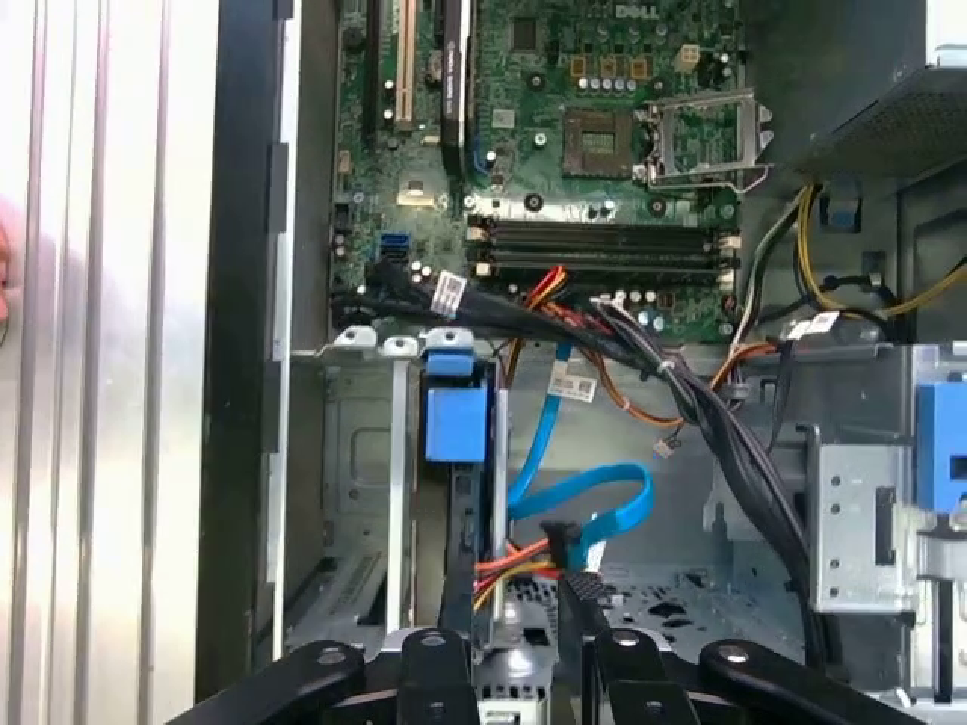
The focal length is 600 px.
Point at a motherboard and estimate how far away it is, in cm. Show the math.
Location: (522, 136)
Opposite edges: (337, 154), (716, 171)
Apparent span = sqrt((716 - 337)^2 + (171 - 154)^2) = 379 px
Physical span ≈ 22.3 cm
Depth = focal length * physical span / apparent span = 600 * 22.3 / 379 = 35.3 cm
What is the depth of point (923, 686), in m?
0.217
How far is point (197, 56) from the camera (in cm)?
38.0
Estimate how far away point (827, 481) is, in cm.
21.7
